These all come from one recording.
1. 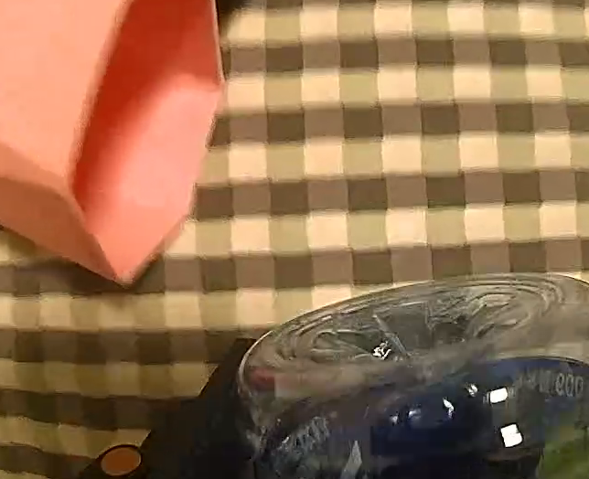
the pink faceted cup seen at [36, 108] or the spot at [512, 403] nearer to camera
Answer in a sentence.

The spot at [512, 403] is nearer the lens.

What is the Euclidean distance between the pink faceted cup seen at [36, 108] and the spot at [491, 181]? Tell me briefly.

approx 0.108 metres

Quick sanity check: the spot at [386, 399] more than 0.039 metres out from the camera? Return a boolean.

true

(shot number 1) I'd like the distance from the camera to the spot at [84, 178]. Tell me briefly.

Maybe 0.143 metres.

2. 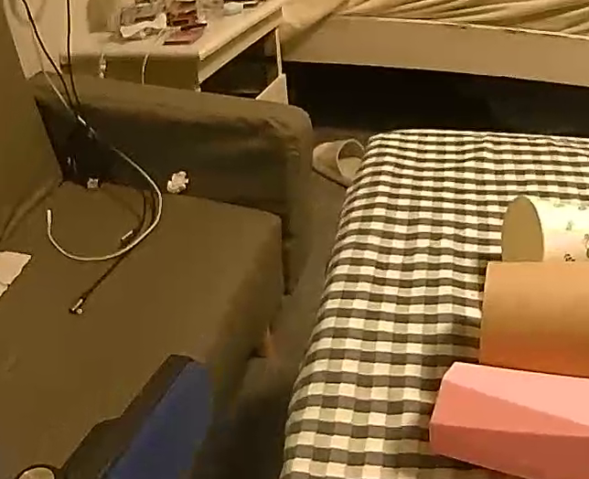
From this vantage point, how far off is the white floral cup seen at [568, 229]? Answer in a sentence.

The camera is 0.356 metres from the white floral cup seen at [568, 229].

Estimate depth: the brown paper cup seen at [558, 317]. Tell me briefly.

About 0.283 metres from the camera.

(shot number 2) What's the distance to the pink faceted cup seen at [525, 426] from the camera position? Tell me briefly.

Around 0.250 metres.

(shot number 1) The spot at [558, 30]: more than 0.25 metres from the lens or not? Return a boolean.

false

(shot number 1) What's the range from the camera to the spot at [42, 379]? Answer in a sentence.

I'd say 0.152 metres.

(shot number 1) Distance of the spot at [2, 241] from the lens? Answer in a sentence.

It's roughly 0.154 metres from the lens.

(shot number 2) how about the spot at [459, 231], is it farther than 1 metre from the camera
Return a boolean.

false

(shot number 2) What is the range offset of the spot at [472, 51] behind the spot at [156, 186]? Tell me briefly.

0.428 metres, approximately.

